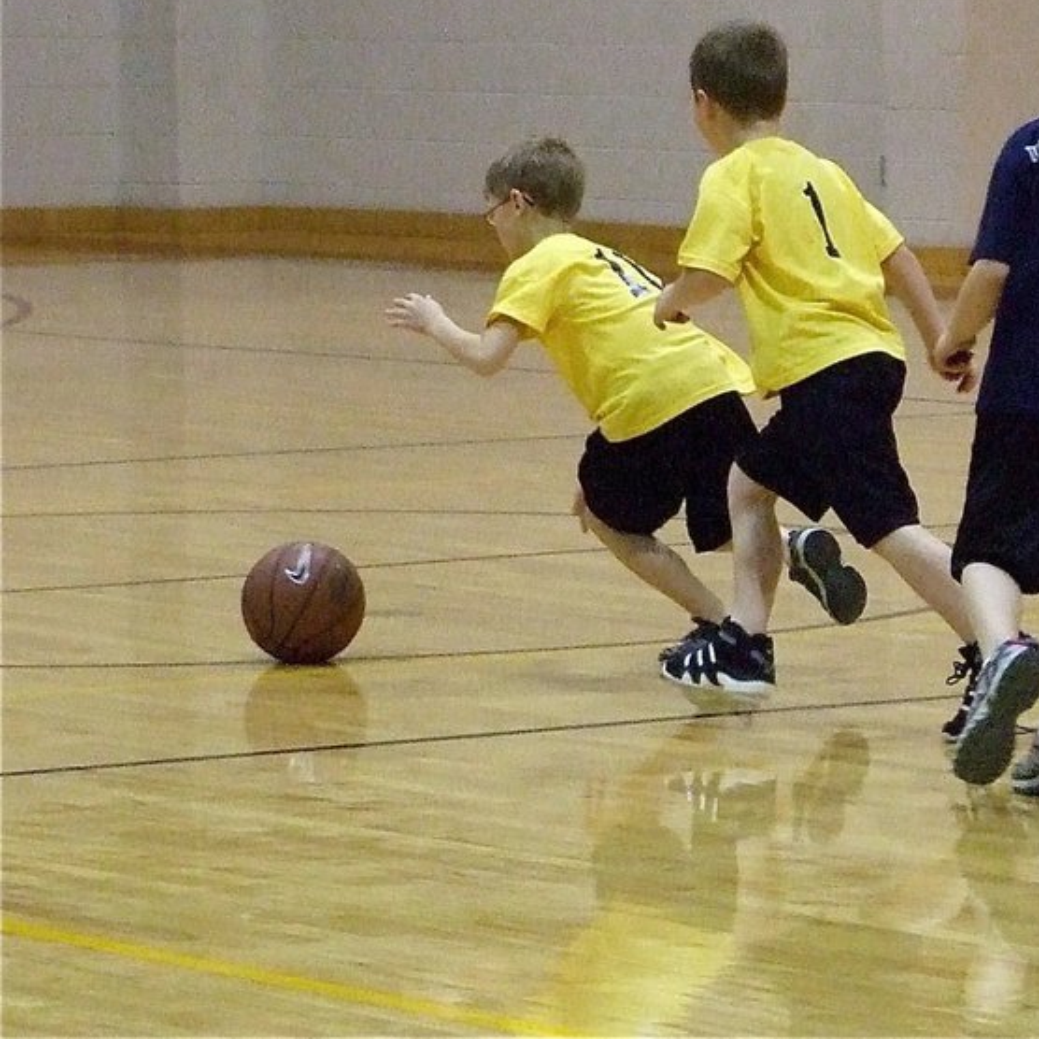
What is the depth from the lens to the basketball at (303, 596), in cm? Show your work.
Edge pixels: (240, 603), (366, 603)
Physical span across the view ≈ 27.4 cm
Apparent span = 366 − 240 = 126 px
Focal length ≈ 5800 px
Depth = focal length × physical span / apparent span = 5800 × 27.4 / 126 = 1261.3 cm
